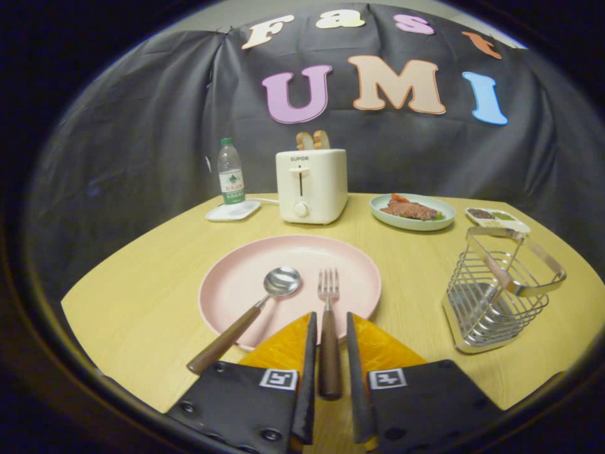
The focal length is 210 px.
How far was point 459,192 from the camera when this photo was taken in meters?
0.617

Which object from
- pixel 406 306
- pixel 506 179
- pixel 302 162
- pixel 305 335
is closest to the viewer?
pixel 305 335

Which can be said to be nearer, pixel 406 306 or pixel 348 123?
pixel 406 306

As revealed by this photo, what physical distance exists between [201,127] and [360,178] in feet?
2.555

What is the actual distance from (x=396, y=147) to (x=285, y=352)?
771mm

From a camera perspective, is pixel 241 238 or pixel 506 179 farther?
pixel 506 179

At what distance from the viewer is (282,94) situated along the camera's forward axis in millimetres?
675

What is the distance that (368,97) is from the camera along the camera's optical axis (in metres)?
0.592

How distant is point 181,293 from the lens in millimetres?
244

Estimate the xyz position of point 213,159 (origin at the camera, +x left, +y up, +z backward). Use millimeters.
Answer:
(422, 353, -850)

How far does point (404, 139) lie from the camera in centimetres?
62.1

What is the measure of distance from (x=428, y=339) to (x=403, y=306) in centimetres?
5.7

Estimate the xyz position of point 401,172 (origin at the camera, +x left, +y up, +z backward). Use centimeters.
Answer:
(-35.8, 23.8, -67.7)

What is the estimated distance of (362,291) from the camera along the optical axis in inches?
8.11

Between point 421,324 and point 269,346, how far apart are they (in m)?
0.155

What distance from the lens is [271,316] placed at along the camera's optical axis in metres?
0.193

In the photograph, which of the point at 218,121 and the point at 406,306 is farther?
the point at 218,121

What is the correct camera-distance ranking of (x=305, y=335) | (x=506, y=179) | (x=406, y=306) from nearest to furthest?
(x=305, y=335)
(x=406, y=306)
(x=506, y=179)

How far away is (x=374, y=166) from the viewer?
703mm

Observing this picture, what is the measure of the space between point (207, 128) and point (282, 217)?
727 millimetres

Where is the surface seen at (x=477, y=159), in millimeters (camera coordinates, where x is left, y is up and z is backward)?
(-645, 311, -534)

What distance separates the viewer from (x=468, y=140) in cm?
52.0

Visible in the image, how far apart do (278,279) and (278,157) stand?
276 millimetres
